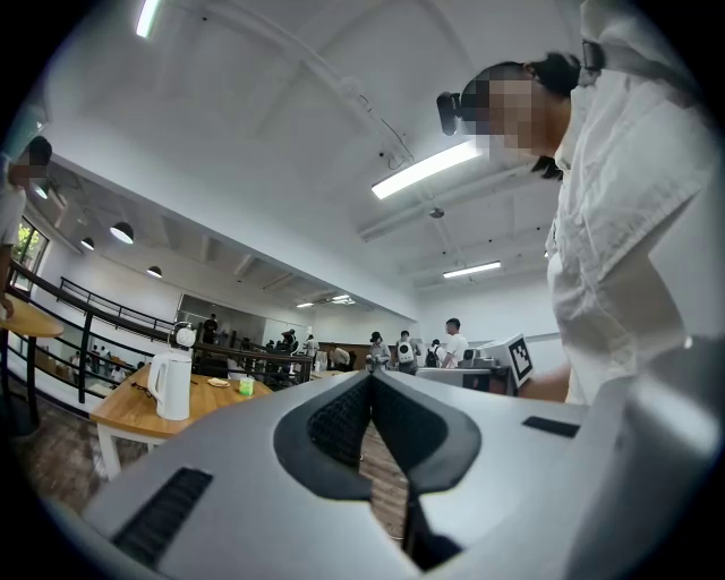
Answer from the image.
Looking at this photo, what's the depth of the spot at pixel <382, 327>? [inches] Approximately 221.2 inches.
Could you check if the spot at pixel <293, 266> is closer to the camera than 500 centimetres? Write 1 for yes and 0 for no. 1
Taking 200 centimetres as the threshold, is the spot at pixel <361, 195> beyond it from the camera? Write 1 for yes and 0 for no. 1
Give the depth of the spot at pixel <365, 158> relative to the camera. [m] About 2.156 metres from the camera.
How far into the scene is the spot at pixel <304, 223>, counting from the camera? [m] It's 2.486 metres away.
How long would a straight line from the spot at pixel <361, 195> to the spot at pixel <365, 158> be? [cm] Looks like 67.3 centimetres.
